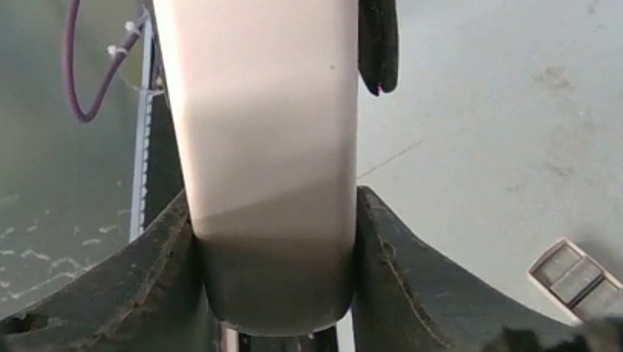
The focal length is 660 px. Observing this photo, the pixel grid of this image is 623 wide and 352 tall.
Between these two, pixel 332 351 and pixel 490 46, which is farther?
pixel 490 46

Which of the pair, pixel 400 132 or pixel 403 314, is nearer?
pixel 403 314

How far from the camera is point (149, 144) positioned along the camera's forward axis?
510mm

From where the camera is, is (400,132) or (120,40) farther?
(120,40)

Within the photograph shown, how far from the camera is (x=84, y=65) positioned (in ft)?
1.896

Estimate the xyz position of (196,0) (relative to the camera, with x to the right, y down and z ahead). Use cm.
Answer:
(-1.5, -2.3, 8.5)

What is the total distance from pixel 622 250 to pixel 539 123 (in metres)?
0.093

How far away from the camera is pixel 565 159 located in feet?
1.331

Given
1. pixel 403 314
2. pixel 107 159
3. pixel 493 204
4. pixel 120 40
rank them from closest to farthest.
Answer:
pixel 403 314 → pixel 493 204 → pixel 107 159 → pixel 120 40

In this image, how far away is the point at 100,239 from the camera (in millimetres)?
483

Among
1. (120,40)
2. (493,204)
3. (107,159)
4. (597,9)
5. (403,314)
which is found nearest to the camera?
(403,314)

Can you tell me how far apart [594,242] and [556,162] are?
0.176ft

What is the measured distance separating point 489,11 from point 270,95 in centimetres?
41.6

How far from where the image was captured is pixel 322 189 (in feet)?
0.341

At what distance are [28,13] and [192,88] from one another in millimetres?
633

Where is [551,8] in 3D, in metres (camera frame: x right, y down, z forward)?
(0.167, -0.117, 0.458)

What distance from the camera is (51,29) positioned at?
61.9cm

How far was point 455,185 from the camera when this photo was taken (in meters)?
0.420

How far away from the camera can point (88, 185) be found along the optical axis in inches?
20.07

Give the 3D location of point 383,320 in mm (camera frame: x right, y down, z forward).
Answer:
(8, 16, 76)

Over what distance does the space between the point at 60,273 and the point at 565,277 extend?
33.9 centimetres

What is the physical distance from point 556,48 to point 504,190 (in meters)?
0.110

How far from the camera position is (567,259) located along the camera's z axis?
14.66 inches
